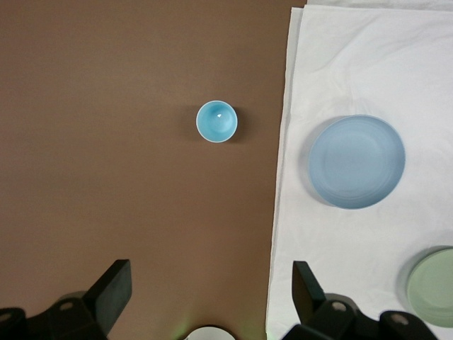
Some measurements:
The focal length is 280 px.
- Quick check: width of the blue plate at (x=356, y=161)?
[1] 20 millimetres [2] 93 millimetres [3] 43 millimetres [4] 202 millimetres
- [4] 202 millimetres
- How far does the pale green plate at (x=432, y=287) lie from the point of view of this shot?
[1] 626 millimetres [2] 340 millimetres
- [1] 626 millimetres
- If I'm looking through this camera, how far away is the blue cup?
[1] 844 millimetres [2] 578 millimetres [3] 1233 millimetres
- [2] 578 millimetres
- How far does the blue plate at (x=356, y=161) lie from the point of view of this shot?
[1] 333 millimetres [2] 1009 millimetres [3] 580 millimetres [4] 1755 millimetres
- [3] 580 millimetres
